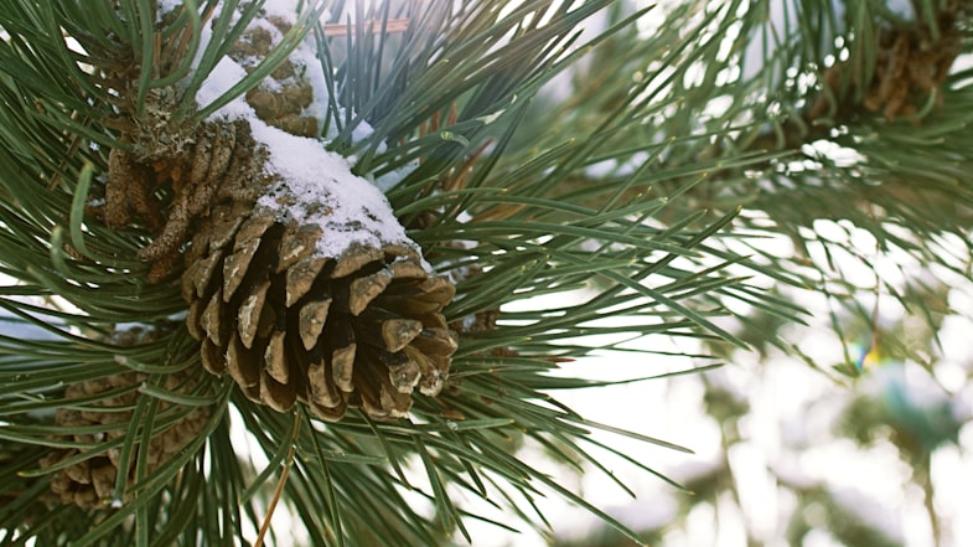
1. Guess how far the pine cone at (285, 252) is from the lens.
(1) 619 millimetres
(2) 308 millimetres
(2) 308 millimetres
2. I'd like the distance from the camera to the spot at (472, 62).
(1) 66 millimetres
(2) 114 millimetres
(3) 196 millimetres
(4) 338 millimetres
(4) 338 millimetres
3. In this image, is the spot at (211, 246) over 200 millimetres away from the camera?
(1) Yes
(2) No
(1) Yes
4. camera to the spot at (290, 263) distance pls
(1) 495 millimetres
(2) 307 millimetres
(2) 307 millimetres
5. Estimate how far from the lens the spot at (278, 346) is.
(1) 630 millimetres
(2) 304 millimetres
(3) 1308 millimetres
(2) 304 millimetres
